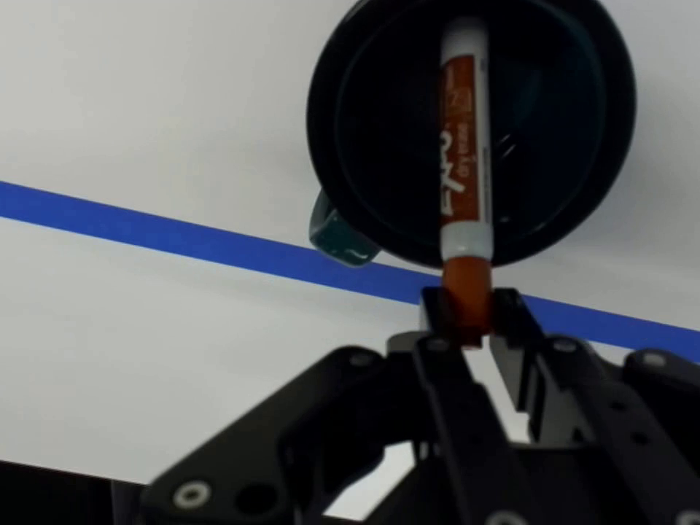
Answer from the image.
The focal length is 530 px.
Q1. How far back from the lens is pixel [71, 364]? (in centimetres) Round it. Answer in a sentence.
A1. Pixel [71, 364] is at a depth of 37 centimetres.

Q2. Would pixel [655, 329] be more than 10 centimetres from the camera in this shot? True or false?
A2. True.

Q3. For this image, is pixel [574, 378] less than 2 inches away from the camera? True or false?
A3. False.

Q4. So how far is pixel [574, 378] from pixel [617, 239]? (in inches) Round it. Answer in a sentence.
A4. The real-world distance between pixel [574, 378] and pixel [617, 239] is approximately 8 inches.

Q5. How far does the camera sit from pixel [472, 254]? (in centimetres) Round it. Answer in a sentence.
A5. Measured from the camera, pixel [472, 254] is 17 centimetres away.

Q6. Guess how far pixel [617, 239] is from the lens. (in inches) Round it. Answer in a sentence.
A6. Seen from the camera, pixel [617, 239] lies at a depth of 11 inches.

